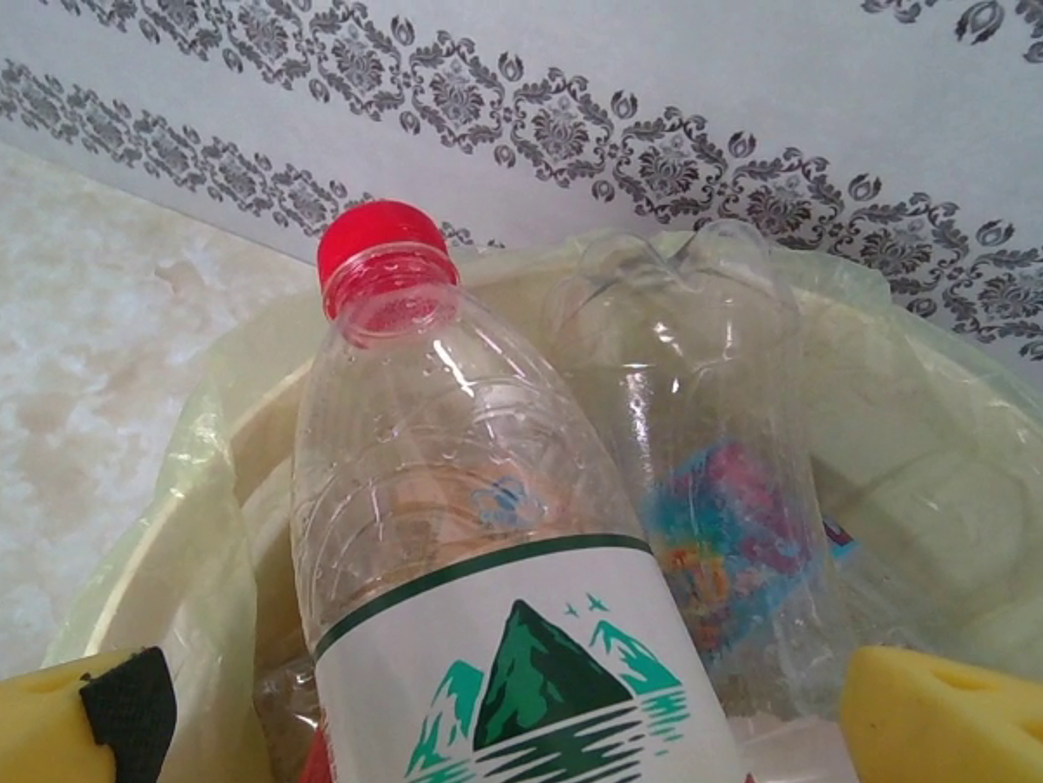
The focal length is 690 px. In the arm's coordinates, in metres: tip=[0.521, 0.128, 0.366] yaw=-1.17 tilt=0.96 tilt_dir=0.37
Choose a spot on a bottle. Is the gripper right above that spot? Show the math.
Bottle: at (509, 672)
Where the gripper would land: (508, 681)
Offset right in the image ≈ 0.000 m
Offset up in the image ≈ 0.000 m
Image right, in the arm's axes = (cos(yaw), sin(yaw)) = (cos(-1.17), sin(-1.17)) = (0.390, -0.921)
Image up, in the arm's axes = (-sin(yaw), cos(yaw)) = (0.921, 0.390)
Move = offset right · image right + offset up · image up = 0.000 · (0.390, -0.921) + 0.000 · (0.921, 0.390) = (0.000, 0.000) m
Goal = tip + move = (0.521, 0.128) + (0.000, 0.000) = (0.521, 0.128) m
Distance to move = √(0.000² + 0.000²) = 0.000 m
Lined up (within 0.02 m)? 0.000 < 0.02, so yes
